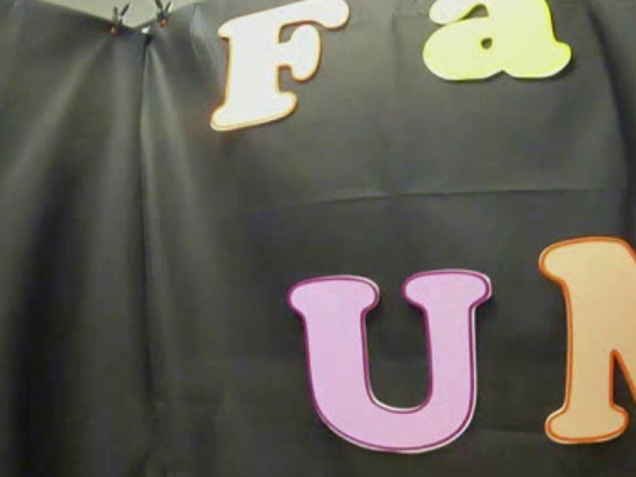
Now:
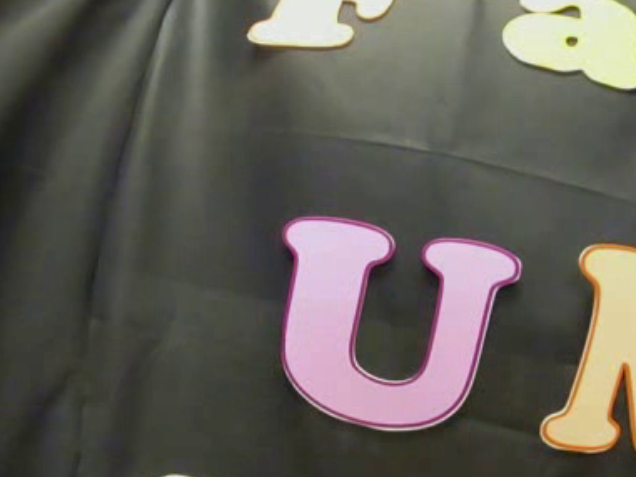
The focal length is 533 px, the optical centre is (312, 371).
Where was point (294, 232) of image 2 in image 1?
[296, 297]
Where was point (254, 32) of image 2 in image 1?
[215, 119]
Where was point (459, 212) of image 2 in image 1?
[427, 244]
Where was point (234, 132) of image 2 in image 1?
[225, 218]
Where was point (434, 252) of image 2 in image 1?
[413, 288]
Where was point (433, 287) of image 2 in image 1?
[420, 320]
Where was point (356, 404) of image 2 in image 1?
[384, 434]
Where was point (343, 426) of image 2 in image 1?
[378, 455]
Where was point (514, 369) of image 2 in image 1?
[513, 377]
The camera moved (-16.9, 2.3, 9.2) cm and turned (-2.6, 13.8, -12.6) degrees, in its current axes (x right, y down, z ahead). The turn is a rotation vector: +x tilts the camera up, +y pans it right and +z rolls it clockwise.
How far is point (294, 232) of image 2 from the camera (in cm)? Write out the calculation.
Match in image 1: (296, 297)
Lens distortion: too large to triangulate
Estimated depth ≈ 72.8 cm
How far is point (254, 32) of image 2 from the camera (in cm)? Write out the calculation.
Match in image 1: (215, 119)
Lens distortion: too large to triangulate
Estimated depth ≈ 76.0 cm
